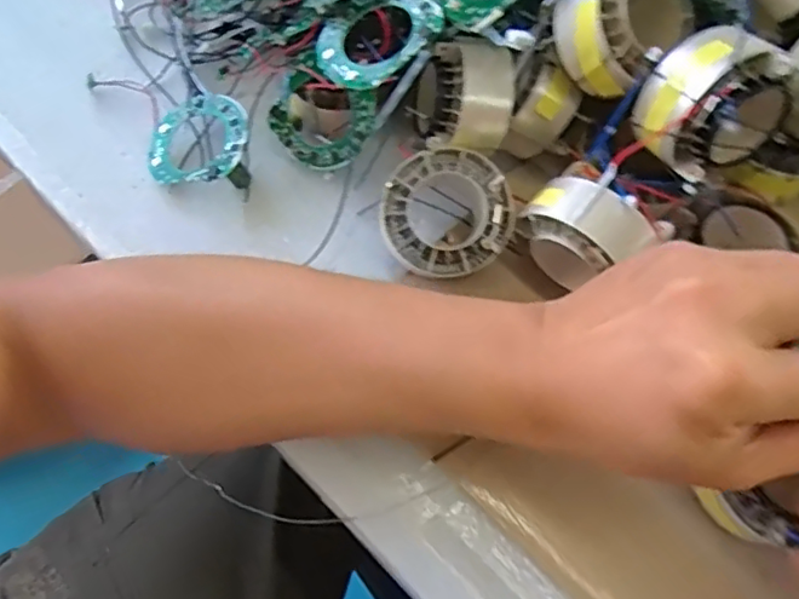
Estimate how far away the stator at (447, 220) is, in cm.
35.5
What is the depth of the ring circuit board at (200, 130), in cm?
41.0
